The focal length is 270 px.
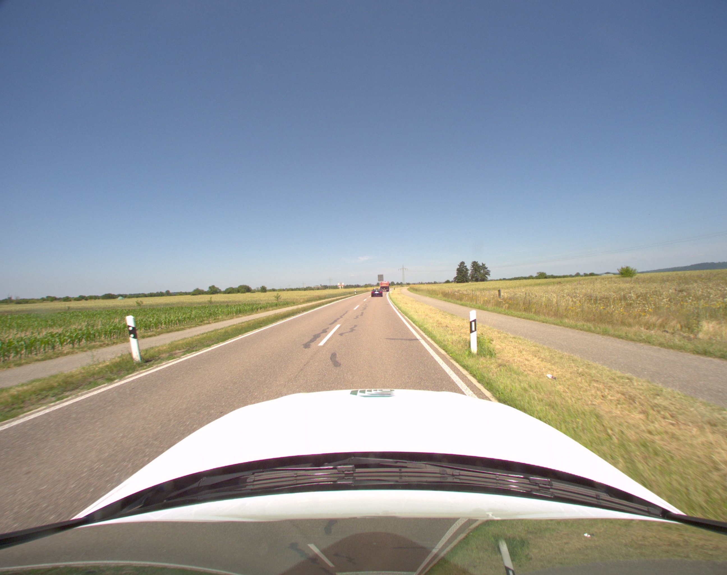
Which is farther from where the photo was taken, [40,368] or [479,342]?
[40,368]

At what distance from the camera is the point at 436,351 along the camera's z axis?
20.9 ft

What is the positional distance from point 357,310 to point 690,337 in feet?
46.1

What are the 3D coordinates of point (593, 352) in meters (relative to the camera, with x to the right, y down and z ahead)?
(5.82, 1.70, 7.05)

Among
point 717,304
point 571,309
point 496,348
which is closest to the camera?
point 496,348

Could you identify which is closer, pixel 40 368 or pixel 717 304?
pixel 40 368

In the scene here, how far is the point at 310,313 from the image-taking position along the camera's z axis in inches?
653

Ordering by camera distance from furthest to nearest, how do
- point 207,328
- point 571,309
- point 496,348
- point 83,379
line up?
point 207,328 > point 571,309 > point 496,348 > point 83,379

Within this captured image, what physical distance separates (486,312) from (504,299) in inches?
163

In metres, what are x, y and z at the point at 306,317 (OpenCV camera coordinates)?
(-3.21, 1.63, 14.07)

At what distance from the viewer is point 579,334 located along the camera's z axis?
9.31 metres

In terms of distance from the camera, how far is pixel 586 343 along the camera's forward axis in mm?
7991

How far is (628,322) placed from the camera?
32.3 ft

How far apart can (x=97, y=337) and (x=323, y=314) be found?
980 cm

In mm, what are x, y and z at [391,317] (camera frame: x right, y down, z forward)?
(1160, 1577, 13743)

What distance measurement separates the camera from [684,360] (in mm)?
5946

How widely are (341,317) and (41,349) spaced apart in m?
11.3

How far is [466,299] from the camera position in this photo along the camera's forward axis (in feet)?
89.6

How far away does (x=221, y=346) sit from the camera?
736 centimetres

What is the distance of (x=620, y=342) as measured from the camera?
8.01 m

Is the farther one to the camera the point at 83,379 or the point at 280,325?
the point at 280,325

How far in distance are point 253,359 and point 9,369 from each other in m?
7.80

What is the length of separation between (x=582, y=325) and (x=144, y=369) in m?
13.5
